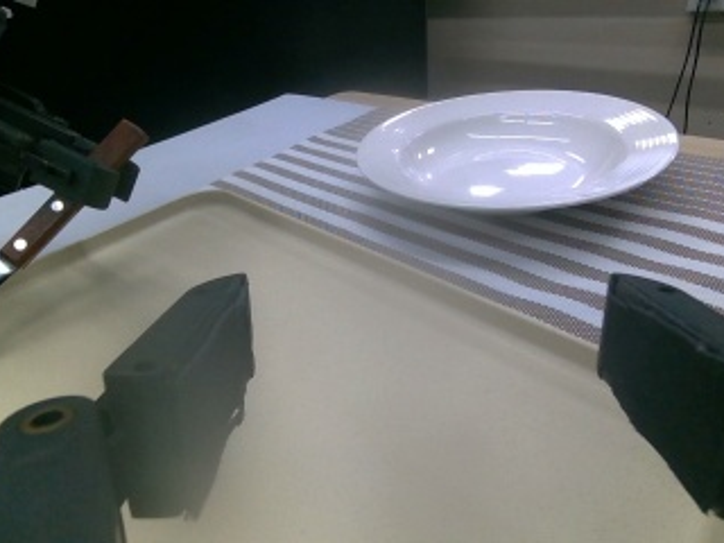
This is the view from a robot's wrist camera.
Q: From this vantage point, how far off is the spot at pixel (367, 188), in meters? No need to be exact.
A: 0.38
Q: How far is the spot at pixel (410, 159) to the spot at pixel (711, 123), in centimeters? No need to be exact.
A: 124
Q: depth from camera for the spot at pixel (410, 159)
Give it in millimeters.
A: 370
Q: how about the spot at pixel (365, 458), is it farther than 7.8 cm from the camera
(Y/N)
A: Y
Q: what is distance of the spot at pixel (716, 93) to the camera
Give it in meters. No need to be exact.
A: 1.18
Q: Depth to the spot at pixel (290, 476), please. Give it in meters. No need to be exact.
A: 0.18
